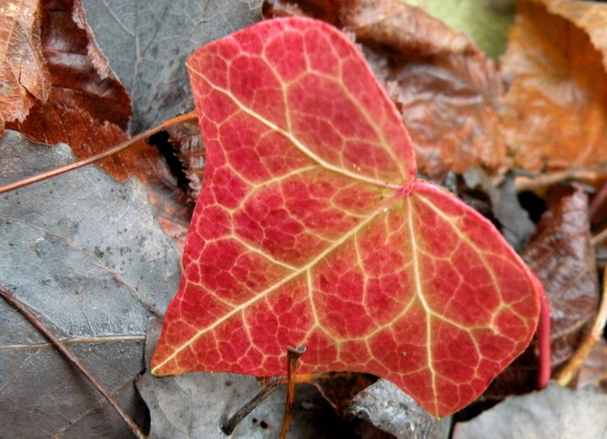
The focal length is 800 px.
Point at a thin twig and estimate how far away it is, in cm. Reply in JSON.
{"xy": [246, 409], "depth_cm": 10.1}
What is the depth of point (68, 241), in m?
0.099
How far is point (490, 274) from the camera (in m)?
0.087
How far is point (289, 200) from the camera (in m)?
0.089
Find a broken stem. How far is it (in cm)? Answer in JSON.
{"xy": [544, 342], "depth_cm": 11.0}
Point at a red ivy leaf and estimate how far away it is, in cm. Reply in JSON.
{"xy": [332, 233], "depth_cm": 8.9}
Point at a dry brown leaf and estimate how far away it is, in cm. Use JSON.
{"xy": [561, 289], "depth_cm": 12.5}
